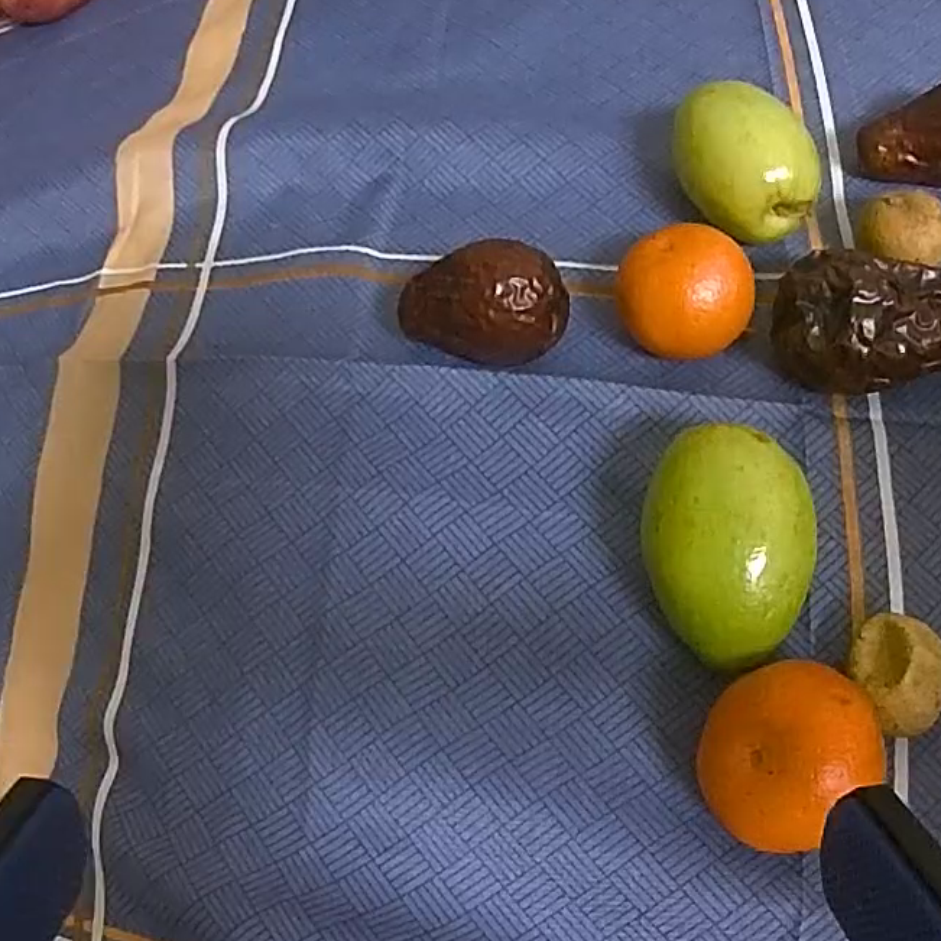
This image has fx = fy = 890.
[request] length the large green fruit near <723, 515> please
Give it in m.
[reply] 0.051 metres
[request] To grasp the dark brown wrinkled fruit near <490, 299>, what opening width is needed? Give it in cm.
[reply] 4.1 centimetres
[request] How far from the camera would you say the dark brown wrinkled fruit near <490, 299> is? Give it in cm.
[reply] 21.0 centimetres
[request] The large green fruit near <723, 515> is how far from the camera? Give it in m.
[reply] 0.172 metres
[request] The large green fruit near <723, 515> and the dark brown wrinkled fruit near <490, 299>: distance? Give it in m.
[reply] 0.079 metres
